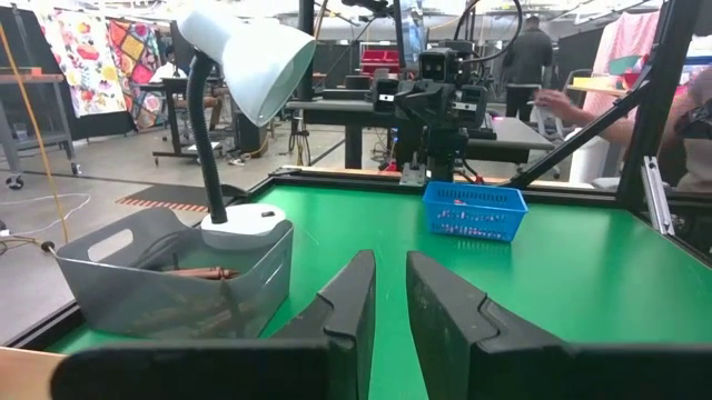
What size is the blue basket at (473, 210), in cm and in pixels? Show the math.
True span ≈ 14.0 cm
Edges: (425, 204), (523, 216)
Span in the image = √((523 - 425)² + (216 - 204)²) = 99 px
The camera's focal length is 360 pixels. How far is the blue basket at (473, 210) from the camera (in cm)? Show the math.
Depth = focal length · true span / span in the image = 360 · 14.0 / 99 = 50.9 cm
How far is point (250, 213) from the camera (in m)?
0.557
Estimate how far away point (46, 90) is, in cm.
380.6
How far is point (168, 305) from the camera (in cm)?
30.9
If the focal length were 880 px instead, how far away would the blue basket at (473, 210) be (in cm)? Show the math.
Depth = focal length · true span / span in the image = 880 · 14.0 / 99 = 124.4 cm
